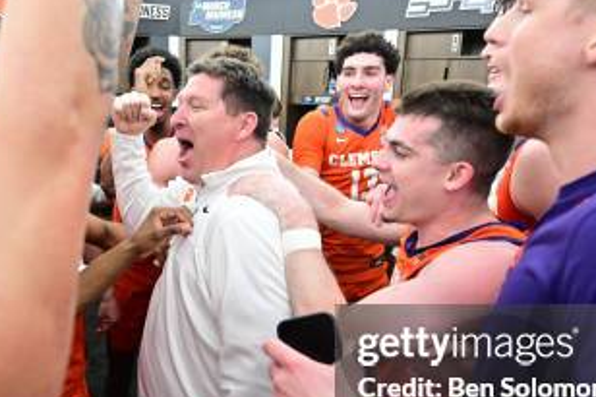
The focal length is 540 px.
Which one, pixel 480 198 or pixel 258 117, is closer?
pixel 480 198

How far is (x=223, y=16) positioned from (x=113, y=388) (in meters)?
7.24

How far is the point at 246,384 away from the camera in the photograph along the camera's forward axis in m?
1.38

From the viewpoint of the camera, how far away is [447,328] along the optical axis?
1.16 meters

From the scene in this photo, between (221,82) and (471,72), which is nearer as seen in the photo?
(221,82)

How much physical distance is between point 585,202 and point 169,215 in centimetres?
113

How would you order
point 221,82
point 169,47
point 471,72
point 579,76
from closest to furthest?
point 579,76 → point 221,82 → point 471,72 → point 169,47

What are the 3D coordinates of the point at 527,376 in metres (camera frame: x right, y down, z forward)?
(0.36, 0.29, 0.91)

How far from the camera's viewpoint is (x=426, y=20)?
24.2 ft

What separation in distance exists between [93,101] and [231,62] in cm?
155

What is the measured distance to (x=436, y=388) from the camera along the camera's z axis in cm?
118

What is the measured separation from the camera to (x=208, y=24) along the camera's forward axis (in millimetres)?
8869

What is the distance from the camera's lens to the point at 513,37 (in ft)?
3.28

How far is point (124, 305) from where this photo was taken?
248 cm

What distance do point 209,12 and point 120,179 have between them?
7.30 meters

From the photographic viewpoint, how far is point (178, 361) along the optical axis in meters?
1.57

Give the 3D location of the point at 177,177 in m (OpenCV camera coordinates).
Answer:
(-0.64, -0.11, 2.79)

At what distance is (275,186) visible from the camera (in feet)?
5.38

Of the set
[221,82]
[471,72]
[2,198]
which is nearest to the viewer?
[2,198]

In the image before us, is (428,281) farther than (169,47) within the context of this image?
No

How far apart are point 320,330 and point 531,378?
0.36 meters

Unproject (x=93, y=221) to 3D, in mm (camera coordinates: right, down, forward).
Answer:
(-771, 88, 1948)

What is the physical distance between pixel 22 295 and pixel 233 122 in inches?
59.9
